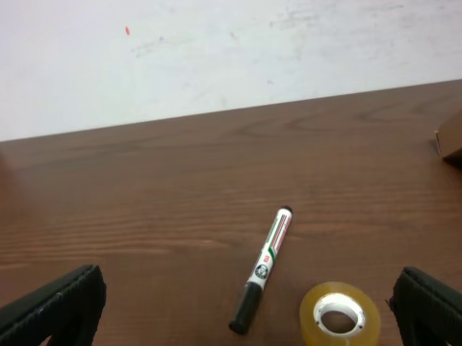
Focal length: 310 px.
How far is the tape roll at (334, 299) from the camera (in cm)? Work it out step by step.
Physical size ≈ 5.5 cm
Opposite edges: (299, 313), (378, 313)
Size in pixels = 378 − 299 = 79 px
Depth = focal length × physical size / size in pixels = 310 × 5.5 / 79 = 21.6 cm
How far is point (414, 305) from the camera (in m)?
0.08
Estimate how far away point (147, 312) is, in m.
0.27
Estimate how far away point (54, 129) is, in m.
0.63
